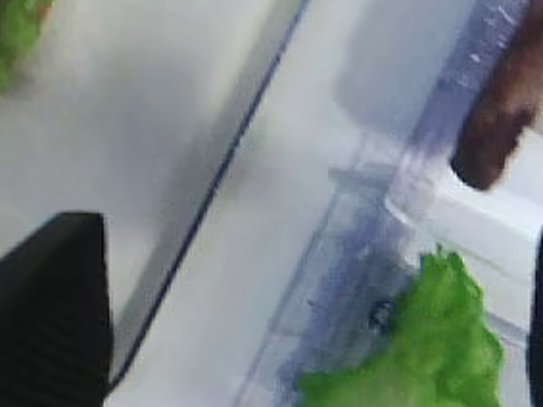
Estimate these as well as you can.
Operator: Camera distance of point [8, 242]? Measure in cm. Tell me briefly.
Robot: Around 35.4 cm.
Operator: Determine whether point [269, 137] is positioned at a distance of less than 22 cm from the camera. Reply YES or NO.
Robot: NO
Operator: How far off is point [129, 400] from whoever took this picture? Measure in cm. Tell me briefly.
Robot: Around 35.4 cm.
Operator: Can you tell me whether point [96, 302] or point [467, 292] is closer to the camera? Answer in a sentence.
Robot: Point [96, 302] is the nearer one.
